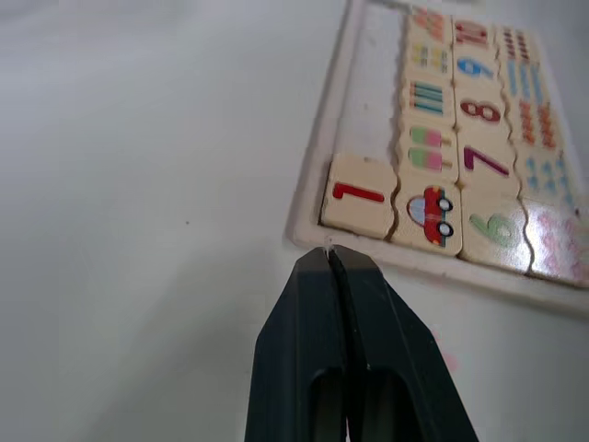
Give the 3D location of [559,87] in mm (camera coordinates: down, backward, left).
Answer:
(-80, -214, -158)

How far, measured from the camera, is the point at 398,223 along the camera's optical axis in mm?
141

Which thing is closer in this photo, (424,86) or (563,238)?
(563,238)

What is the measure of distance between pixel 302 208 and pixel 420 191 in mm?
50

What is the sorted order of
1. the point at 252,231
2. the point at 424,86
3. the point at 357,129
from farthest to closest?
the point at 424,86
the point at 357,129
the point at 252,231

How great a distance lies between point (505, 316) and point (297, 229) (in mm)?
82

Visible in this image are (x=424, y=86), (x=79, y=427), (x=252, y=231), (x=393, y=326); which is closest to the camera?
(x=393, y=326)

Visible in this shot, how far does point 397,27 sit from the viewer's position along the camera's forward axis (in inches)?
8.74

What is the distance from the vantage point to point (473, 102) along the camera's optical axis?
18.8 centimetres

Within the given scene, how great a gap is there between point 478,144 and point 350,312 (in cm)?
13.7

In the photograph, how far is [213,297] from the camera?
0.120 metres

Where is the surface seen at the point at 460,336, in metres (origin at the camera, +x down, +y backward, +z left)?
(0.040, -0.125, -0.057)

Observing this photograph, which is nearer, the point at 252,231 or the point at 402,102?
the point at 252,231

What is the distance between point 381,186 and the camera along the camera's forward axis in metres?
0.150

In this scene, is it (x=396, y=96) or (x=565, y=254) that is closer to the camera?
(x=565, y=254)

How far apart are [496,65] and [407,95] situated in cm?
7.1

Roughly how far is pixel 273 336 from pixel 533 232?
0.430ft

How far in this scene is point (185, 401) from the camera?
0.338 feet

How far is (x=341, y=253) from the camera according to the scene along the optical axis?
9.4 centimetres

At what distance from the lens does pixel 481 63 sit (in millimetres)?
209

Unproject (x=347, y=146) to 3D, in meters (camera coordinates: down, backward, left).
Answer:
(-0.033, -0.162, -0.024)

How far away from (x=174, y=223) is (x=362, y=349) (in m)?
0.093

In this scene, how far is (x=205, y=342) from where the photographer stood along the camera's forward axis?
0.112 metres
